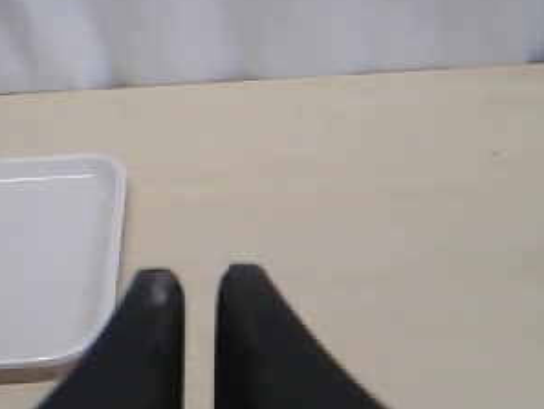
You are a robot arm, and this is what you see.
Q1. ok so the tray at (8, 246) and the surface at (530, 87), which one is further away from the camera in this shot
A1. The surface at (530, 87) is the farther one.

Q2. How far is the surface at (431, 105) from me, looking through this camera? Roughly is fine.
A2. 69 centimeters.

Q3. the depth at the surface at (431, 178)? Roughly is fine.
A3. The depth is 60 centimeters.

Q4. Guess how far the surface at (369, 156) is from the lens. Roughly is fine.
A4. About 62 centimeters from the camera.

Q5. How far back from the lens is the surface at (37, 299)? Roughly is fine.
A5. Maybe 49 centimeters.

Q6. Compare the surface at (43, 4) with the surface at (508, 219): which one is closer to the camera?
A6. The surface at (508, 219), by the look of it.

